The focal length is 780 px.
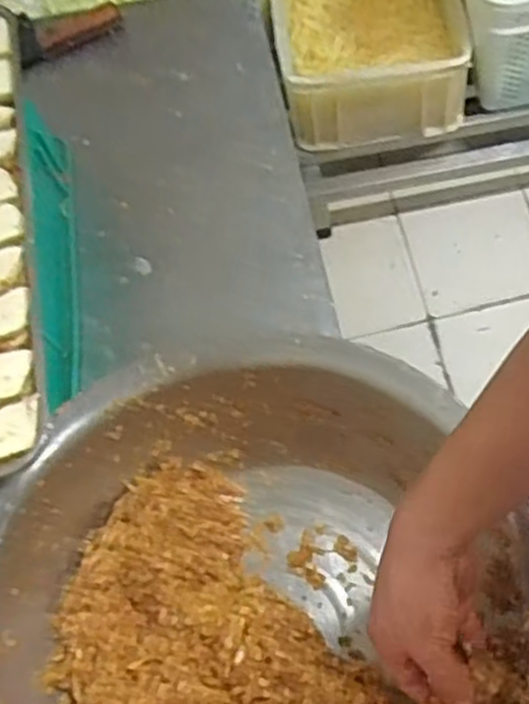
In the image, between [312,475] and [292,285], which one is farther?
[292,285]

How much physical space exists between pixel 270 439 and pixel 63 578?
0.221 m

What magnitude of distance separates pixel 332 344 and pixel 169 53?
587mm

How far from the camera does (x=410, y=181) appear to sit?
5.718 ft

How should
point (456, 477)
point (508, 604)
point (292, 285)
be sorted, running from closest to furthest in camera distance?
point (456, 477), point (508, 604), point (292, 285)

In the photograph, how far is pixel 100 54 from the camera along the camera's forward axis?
1.089m

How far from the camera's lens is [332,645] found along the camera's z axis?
2.300 ft

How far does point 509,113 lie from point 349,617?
135.3 centimetres

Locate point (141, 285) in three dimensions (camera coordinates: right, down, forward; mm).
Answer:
(-133, -74, 922)

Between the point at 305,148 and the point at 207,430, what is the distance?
109.2cm

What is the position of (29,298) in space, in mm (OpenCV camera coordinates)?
(-203, -46, 738)

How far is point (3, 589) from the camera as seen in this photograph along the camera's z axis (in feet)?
2.180

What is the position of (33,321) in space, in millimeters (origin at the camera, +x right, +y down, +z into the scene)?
(-198, -25, 727)

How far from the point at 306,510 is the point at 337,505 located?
0.100ft

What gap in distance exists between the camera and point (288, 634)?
0.649 m

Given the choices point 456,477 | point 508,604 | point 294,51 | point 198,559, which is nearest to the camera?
point 456,477

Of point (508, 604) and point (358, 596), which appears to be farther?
point (358, 596)

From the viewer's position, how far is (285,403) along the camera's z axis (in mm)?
724

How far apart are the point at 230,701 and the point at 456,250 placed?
1.317 m

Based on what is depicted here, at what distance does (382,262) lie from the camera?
5.999 ft

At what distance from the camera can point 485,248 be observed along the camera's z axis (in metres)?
1.730

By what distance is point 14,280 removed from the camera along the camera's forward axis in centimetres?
74.4

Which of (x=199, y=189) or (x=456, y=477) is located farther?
(x=199, y=189)
